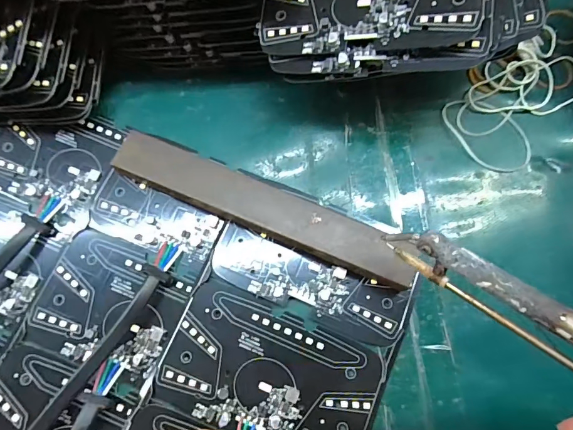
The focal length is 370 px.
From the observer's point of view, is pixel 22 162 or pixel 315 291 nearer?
pixel 315 291

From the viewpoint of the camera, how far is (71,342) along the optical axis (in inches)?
9.34

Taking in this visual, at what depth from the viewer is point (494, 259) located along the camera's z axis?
0.837 feet

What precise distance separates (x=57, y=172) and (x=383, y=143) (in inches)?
9.30

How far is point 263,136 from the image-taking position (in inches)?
10.95

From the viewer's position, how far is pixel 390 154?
0.896 feet

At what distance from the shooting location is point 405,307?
0.795 feet

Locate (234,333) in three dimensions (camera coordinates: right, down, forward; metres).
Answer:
(-0.033, 0.076, 0.238)

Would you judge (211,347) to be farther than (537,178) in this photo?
No

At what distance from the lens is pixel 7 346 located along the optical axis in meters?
0.24

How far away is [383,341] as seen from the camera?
23.8 cm

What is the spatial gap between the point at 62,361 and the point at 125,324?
0.164 ft

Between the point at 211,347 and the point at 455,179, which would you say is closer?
the point at 211,347

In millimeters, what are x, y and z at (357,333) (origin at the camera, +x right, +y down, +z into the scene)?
(46, 76, 239)

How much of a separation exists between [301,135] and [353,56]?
68mm

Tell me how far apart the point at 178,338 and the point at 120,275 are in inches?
2.30

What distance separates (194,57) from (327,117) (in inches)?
4.37

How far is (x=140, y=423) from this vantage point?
0.742ft

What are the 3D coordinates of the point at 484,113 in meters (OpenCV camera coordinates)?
(0.149, -0.076, 0.280)

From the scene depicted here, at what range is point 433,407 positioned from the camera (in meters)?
0.23

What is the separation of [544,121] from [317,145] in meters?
0.17
